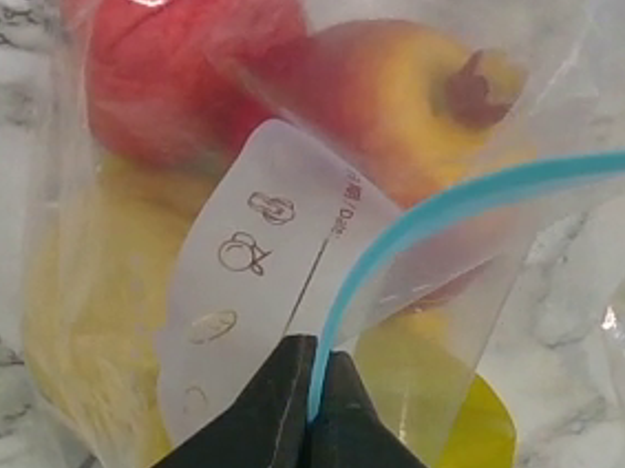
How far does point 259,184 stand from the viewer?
18.4 centimetres

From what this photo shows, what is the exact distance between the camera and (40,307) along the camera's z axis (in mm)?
266

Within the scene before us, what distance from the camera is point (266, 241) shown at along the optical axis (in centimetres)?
17.7

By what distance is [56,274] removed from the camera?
0.263 m

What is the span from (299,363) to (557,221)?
230 millimetres

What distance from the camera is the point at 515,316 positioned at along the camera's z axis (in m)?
0.338

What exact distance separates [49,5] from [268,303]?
0.458 ft

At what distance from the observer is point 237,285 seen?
6.95 inches

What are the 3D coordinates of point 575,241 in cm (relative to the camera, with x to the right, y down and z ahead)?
(10.5, 0.3, 34.2)

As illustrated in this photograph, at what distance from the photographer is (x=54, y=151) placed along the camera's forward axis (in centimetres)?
26.6

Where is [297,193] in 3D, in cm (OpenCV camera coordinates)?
(-0.3, -0.8, 17.9)

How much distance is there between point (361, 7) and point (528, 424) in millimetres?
179

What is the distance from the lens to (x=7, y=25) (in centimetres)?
25.8

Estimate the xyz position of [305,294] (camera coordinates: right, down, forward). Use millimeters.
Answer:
(-1, 12, 168)

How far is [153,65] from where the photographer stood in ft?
0.775

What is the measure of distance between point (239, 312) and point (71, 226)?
0.345ft
